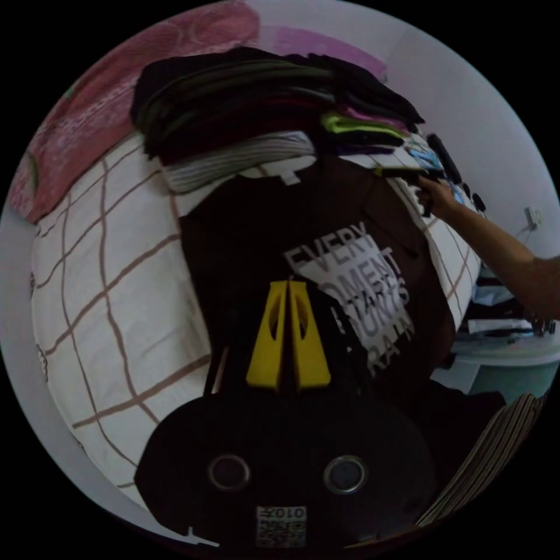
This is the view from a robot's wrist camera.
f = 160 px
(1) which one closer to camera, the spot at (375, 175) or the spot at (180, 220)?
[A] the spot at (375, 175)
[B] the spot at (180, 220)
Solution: [B]
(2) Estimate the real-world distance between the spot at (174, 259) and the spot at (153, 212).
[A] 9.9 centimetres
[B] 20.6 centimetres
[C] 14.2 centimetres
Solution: [C]
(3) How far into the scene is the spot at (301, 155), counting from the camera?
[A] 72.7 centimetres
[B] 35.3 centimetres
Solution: [B]
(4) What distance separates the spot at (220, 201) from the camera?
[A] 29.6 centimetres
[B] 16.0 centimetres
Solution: [A]
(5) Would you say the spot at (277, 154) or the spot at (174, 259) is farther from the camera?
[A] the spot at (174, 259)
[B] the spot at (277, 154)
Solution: [B]
